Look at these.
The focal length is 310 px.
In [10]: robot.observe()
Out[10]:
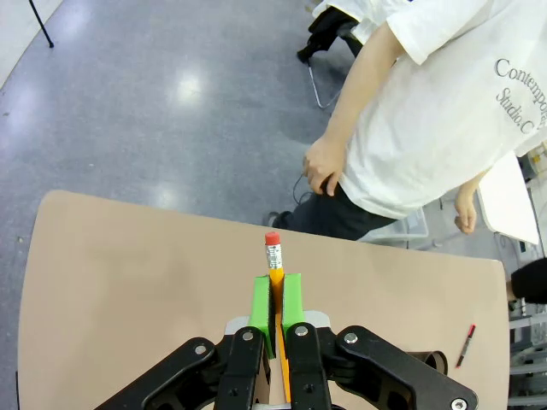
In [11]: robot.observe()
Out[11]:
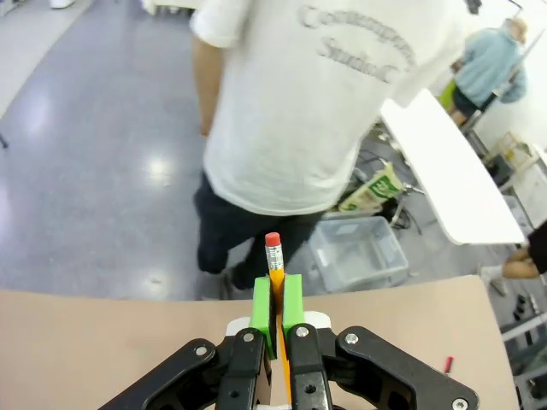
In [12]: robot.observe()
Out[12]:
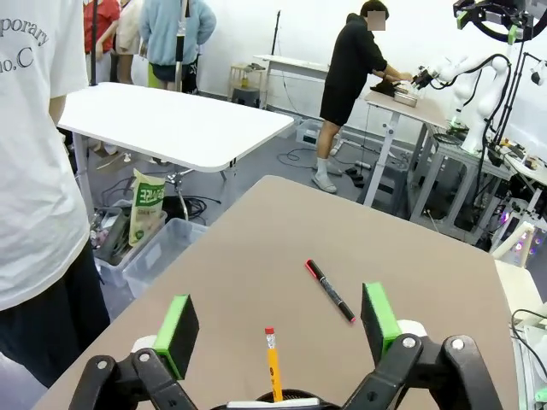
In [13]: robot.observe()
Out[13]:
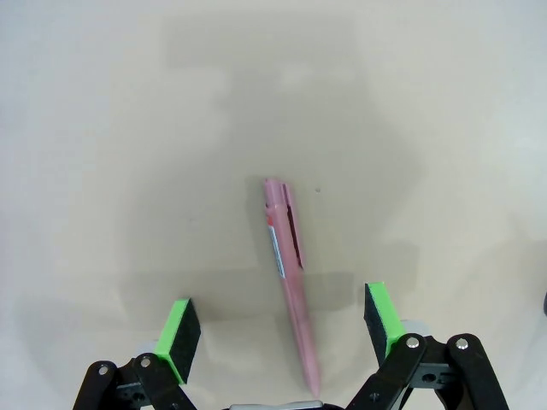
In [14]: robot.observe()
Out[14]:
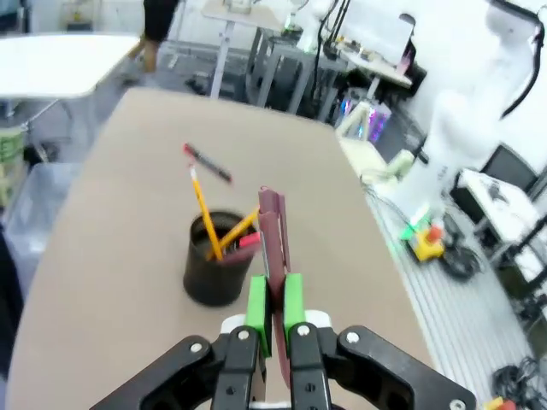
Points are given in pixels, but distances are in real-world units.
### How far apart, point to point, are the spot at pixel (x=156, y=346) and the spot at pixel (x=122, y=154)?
38.5 centimetres

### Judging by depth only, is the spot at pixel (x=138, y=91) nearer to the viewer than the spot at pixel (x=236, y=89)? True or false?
True

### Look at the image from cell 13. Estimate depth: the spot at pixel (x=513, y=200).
14.4 centimetres

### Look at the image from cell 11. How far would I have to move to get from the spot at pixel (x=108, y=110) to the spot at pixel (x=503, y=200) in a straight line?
236.4 centimetres

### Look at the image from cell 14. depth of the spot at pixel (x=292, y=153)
72.7 centimetres

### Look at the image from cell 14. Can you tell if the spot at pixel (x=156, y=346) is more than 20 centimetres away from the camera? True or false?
True

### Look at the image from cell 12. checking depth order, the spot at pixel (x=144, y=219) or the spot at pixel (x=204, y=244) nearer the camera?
The spot at pixel (x=204, y=244)

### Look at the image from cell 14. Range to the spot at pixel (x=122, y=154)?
54.9 centimetres

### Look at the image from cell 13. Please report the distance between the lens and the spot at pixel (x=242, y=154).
12.6 centimetres

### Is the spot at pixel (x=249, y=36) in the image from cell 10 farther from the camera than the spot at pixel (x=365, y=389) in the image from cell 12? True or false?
True

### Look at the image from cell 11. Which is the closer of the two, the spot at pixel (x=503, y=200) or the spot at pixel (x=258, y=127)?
The spot at pixel (x=258, y=127)

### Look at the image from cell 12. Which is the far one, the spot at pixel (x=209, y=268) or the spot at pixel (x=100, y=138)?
The spot at pixel (x=100, y=138)

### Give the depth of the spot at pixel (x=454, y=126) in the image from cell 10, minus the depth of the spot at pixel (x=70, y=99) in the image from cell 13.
33.4 centimetres

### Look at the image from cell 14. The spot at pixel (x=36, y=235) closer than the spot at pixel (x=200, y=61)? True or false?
True

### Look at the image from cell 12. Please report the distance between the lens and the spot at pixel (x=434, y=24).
273.8 centimetres

